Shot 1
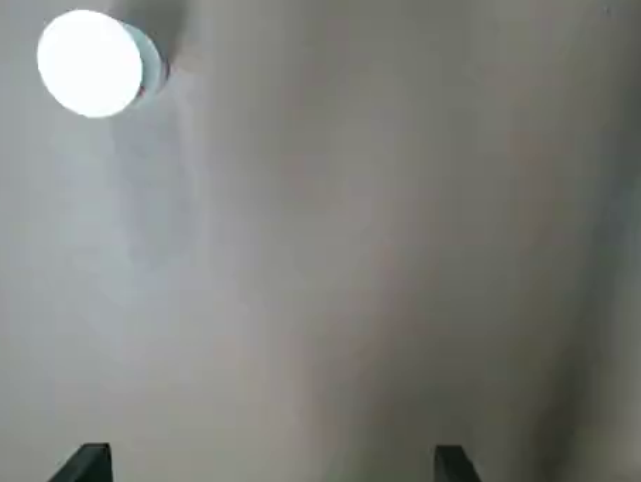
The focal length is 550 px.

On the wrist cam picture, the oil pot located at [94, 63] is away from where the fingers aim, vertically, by 6 inches up.
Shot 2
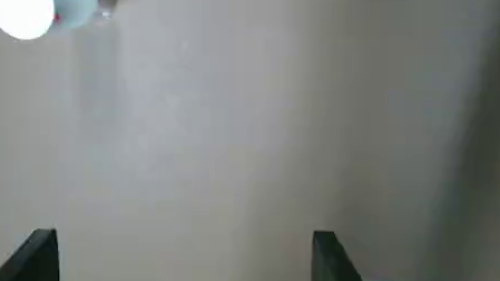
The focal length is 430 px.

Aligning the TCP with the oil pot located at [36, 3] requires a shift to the left.
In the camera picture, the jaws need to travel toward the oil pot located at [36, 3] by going up.
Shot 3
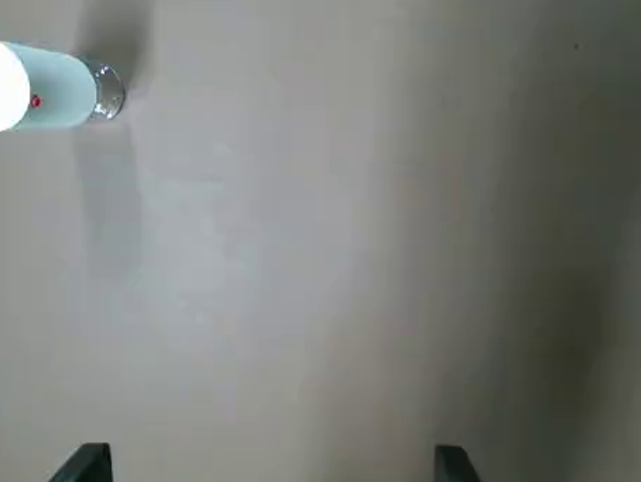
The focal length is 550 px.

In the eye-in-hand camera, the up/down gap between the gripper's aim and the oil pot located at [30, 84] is 6 inches up.
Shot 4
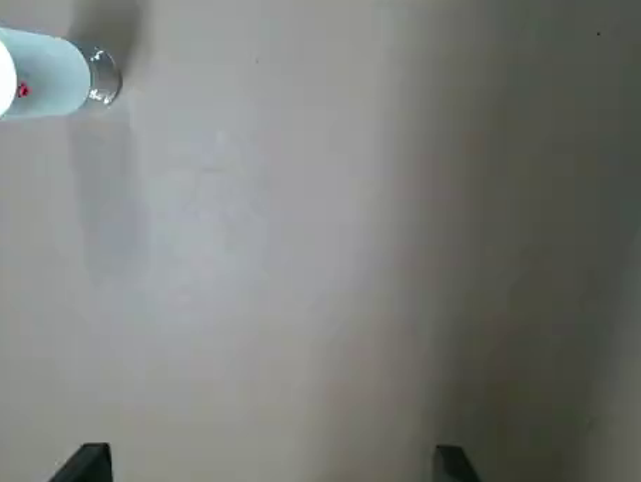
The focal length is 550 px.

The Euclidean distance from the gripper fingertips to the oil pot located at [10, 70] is 12 inches.
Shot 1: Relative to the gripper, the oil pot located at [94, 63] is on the left.
